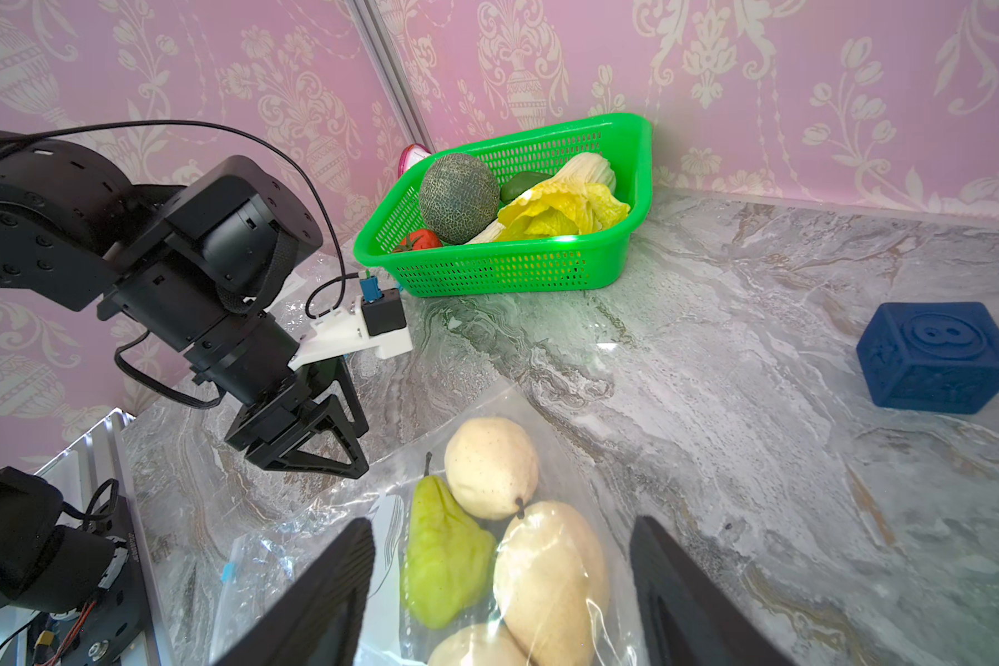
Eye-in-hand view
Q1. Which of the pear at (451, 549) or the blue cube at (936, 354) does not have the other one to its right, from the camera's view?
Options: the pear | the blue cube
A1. the blue cube

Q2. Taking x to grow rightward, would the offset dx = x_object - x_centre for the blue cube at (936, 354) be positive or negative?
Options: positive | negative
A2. positive

